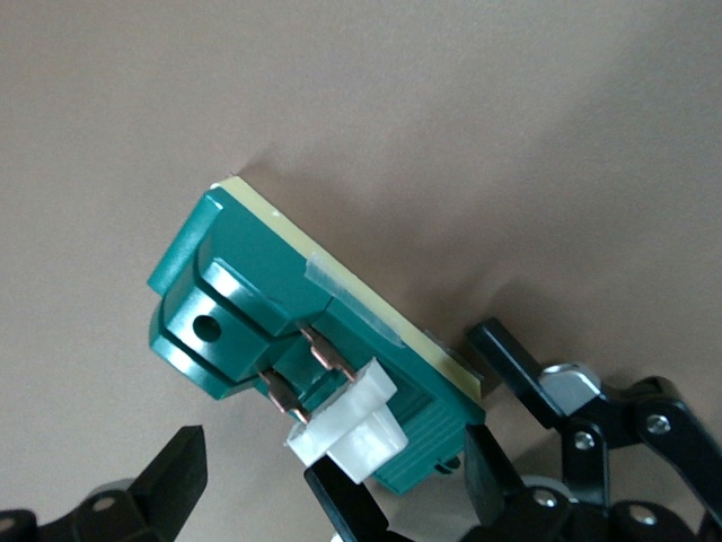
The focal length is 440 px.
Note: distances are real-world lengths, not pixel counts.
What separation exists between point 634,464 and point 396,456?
0.098 m

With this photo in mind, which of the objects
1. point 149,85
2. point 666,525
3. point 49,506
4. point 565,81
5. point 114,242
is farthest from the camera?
point 49,506

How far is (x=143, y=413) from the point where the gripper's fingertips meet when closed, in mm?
102

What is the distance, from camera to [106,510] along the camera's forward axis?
100 millimetres

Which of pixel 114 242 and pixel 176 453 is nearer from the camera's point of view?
pixel 176 453

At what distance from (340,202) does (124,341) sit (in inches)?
4.66

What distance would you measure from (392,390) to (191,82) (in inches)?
4.74

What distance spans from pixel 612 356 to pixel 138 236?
18.4cm

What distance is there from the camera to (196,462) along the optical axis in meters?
0.141

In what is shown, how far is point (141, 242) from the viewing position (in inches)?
6.77

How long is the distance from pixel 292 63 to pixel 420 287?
8.6cm

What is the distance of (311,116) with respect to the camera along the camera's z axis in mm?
143

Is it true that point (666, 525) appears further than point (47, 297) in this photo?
No

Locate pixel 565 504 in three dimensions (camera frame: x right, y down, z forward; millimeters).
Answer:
(47, 54, 101)

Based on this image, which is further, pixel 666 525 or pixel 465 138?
pixel 465 138

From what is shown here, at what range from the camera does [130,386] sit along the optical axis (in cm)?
20.0

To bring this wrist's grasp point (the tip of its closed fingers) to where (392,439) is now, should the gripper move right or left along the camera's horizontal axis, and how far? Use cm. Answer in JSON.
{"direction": "right", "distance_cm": 1.9}

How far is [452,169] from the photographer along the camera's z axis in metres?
0.142

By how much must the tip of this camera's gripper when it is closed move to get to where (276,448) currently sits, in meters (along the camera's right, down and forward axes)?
(-0.029, 0.020, 0.034)

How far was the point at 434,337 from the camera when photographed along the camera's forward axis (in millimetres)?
162

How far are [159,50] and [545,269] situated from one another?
149 millimetres

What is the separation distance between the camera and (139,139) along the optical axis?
15.7cm

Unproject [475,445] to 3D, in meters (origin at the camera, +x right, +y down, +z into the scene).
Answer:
(0.034, 0.053, 0.133)

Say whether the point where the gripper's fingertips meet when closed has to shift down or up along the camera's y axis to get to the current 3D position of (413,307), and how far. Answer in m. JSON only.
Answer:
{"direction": "up", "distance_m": 0.047}

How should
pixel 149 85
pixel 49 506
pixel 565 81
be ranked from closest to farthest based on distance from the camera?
pixel 565 81 < pixel 149 85 < pixel 49 506

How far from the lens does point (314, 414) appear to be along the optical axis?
5.35 inches

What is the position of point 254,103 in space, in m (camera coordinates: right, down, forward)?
(-0.036, -0.057, 0.145)
